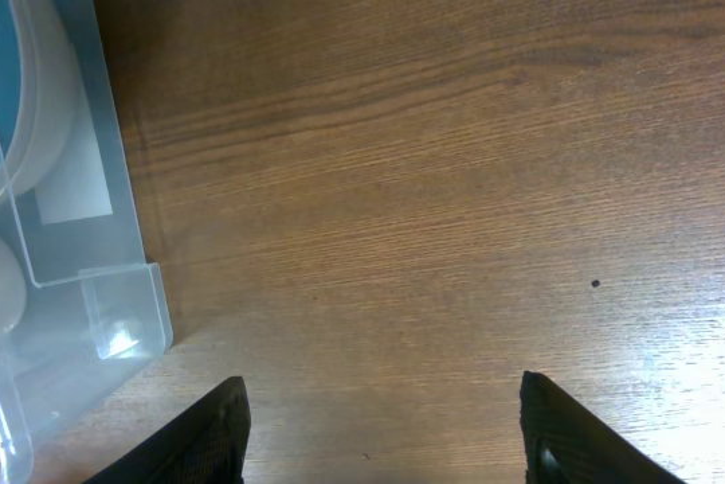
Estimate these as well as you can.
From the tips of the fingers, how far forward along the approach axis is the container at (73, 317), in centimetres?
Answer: 20.2 cm
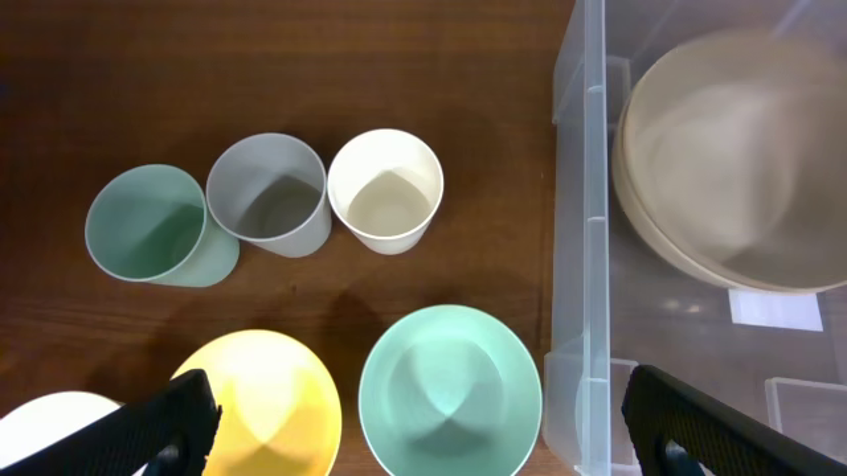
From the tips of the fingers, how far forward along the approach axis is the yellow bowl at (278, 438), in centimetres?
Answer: 14.4 cm
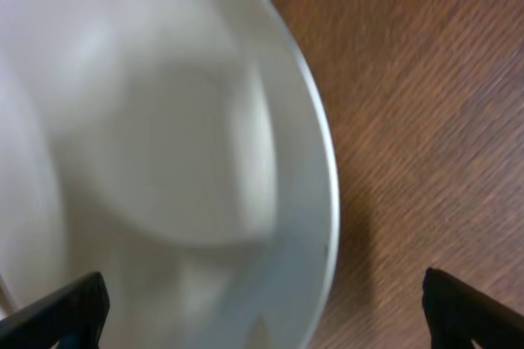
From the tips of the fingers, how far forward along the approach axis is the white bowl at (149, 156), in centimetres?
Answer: 9.0 cm
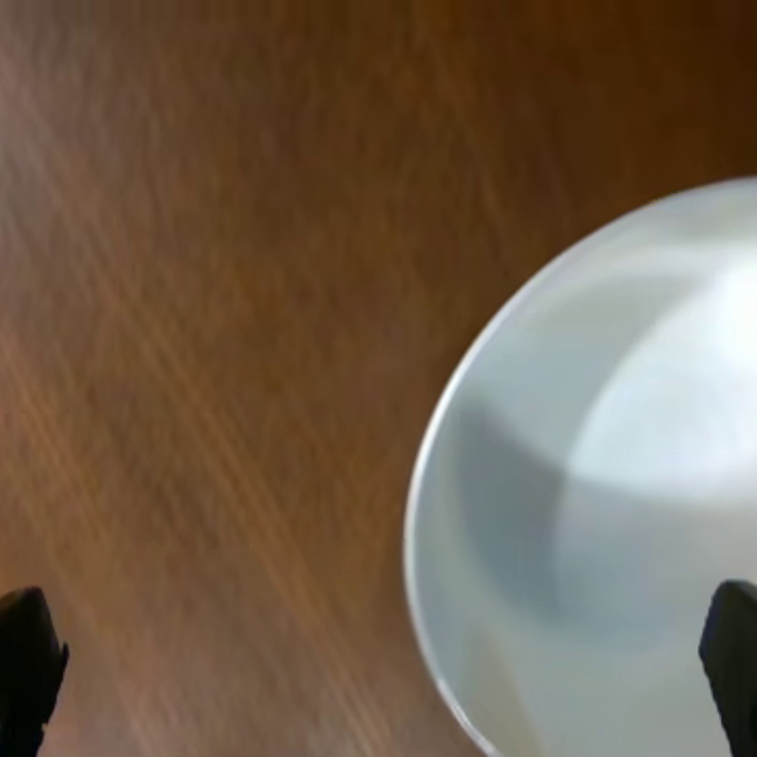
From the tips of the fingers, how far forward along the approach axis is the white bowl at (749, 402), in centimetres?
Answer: 7.1 cm
